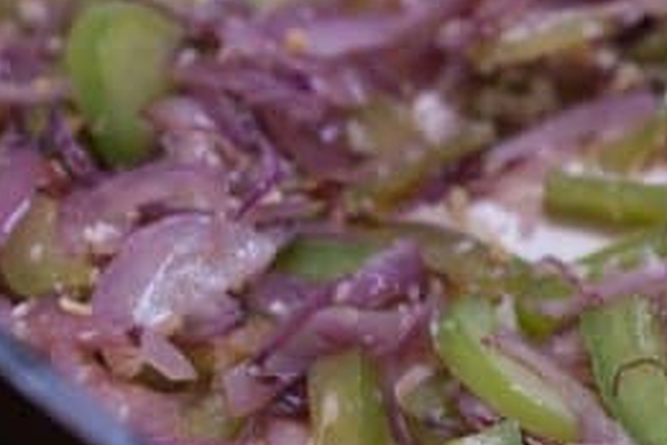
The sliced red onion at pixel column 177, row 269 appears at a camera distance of 19.4 inches.
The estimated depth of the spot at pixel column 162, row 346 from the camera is 19.0 inches.
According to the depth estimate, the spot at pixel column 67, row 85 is 20.6 inches from the camera.
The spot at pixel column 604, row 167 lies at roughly 21.2 inches from the camera.
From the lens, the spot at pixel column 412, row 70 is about 21.7 inches away.
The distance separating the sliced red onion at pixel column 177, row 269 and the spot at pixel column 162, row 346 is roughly 0.6 inches.
